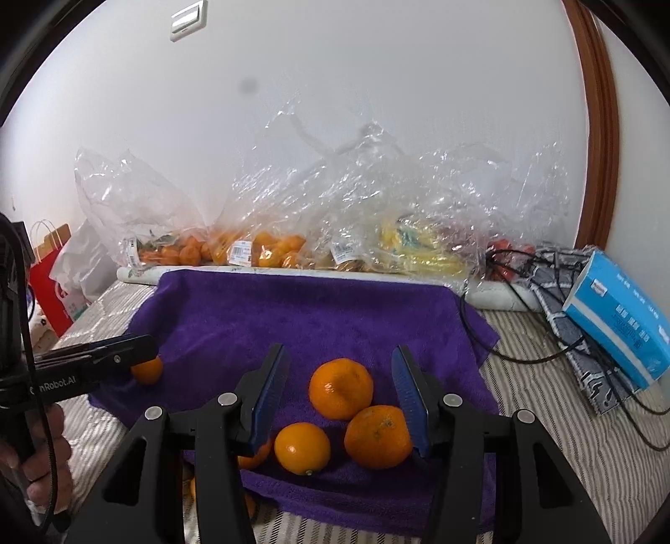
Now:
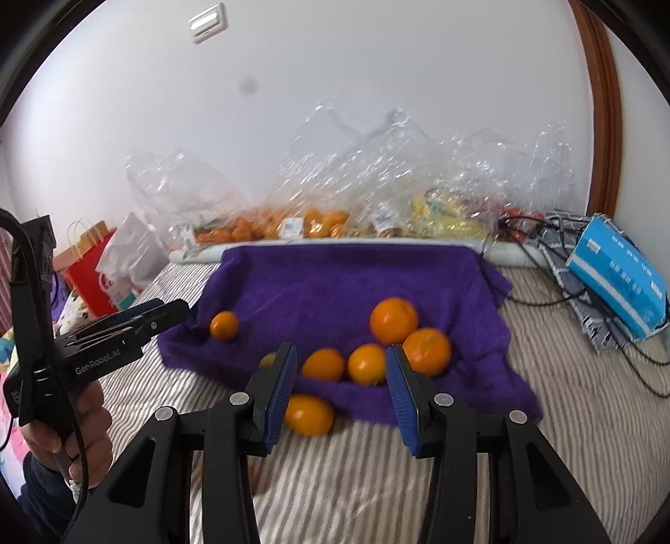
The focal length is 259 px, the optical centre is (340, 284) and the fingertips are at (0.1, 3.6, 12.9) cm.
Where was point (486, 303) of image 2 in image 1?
[466, 360]
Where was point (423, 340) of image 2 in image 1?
[378, 423]
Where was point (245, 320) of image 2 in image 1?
[173, 361]
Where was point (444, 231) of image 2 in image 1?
[416, 266]
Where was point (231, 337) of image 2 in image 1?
[153, 381]
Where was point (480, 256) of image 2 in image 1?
[461, 299]
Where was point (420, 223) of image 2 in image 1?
[387, 256]
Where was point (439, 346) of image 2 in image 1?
[398, 433]
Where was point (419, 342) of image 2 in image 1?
[372, 426]
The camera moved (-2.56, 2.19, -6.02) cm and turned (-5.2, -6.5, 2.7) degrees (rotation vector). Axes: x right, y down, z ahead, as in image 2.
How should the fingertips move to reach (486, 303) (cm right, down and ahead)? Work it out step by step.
Match in image 1: (466, 360)
Lens distortion: too large to triangulate
Depth by eye ≈ 21.4 cm
Right of the camera ≈ 13.8 cm
Down from the camera ≈ 1.8 cm
From the fingertips = (right, down, depth) − fingertips = (13.8, 1.8, 21.4) − (0.1, 3.6, 12.9) = (13.7, -1.8, 8.5) cm
Between the fingers? no
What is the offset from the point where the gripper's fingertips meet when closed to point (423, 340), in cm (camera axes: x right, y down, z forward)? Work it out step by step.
Match in image 1: (378, 423)
Lens distortion: too large to triangulate
Depth by eye ≈ 19.6 cm
Right of the camera ≈ 6.7 cm
Down from the camera ≈ 4.4 cm
From the fingertips = (right, down, depth) − fingertips = (6.7, 4.4, 19.6) − (0.1, 3.6, 12.9) = (6.6, 0.8, 6.7) cm
Between the fingers? no
